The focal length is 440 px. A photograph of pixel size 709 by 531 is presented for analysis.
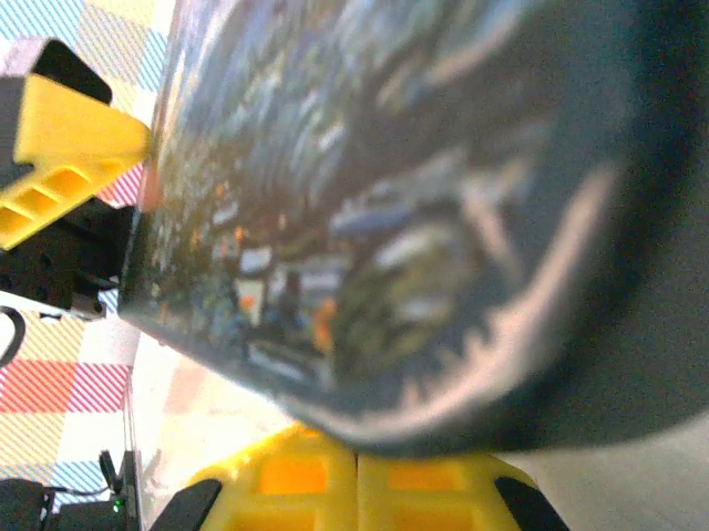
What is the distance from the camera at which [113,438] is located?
0.718 m

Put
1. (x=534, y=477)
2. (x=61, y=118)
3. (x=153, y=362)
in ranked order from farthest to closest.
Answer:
1. (x=153, y=362)
2. (x=61, y=118)
3. (x=534, y=477)

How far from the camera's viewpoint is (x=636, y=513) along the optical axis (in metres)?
0.074

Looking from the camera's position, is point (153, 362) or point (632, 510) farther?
point (153, 362)

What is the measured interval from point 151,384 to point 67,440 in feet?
1.101

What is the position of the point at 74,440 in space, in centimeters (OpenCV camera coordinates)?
(-44.7, 28.4, 70.2)

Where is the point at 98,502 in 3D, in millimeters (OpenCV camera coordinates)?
(-257, 241, 440)

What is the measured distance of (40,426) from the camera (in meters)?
0.674

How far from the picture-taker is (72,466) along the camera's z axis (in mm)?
709

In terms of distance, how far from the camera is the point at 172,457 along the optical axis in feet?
1.164

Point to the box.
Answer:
[421,199]

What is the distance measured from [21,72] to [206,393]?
0.702 feet

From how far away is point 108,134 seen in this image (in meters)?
0.148

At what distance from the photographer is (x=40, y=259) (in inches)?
7.57

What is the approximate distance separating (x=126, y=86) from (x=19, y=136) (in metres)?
0.593

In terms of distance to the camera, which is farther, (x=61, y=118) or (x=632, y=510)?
(x=61, y=118)

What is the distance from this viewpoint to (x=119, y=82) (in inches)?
24.75

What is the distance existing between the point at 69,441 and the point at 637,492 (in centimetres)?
83.9
